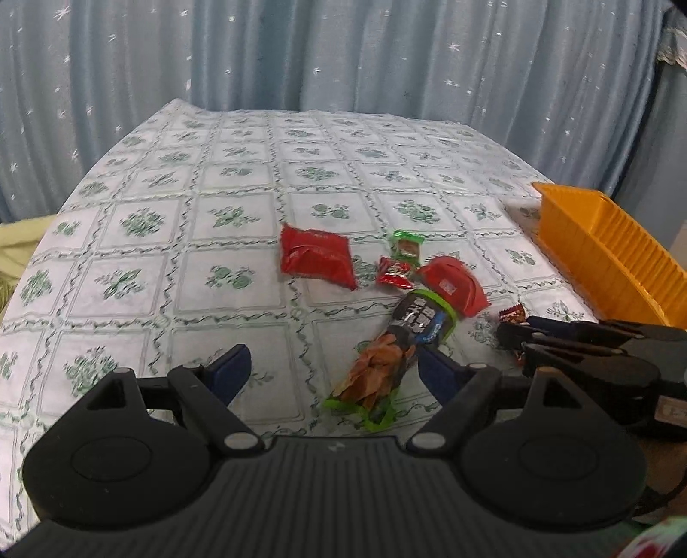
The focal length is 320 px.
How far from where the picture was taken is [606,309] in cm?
25.8

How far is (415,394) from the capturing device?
18.9 centimetres

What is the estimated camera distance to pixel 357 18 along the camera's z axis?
0.546 meters

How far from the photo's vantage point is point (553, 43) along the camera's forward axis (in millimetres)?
615

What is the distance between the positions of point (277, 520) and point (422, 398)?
16.6 cm

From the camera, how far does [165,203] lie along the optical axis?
12.35 inches

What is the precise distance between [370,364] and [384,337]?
0.023 m

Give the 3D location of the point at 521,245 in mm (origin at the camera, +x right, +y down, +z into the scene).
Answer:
(222, -31, 336)

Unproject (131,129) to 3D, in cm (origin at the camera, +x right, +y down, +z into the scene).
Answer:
(-49.6, -34.7, 61.0)

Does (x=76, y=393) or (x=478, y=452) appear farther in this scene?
(x=76, y=393)

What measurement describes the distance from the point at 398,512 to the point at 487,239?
34.4cm

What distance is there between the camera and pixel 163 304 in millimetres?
218

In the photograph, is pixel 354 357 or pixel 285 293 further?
pixel 285 293

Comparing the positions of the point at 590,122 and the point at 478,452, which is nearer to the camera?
the point at 478,452

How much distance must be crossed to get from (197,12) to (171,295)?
25.80 inches

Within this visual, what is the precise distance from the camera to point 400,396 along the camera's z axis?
18.7 centimetres

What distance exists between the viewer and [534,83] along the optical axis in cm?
73.7

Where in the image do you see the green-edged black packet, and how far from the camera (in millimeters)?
(396, 348), 185 millimeters
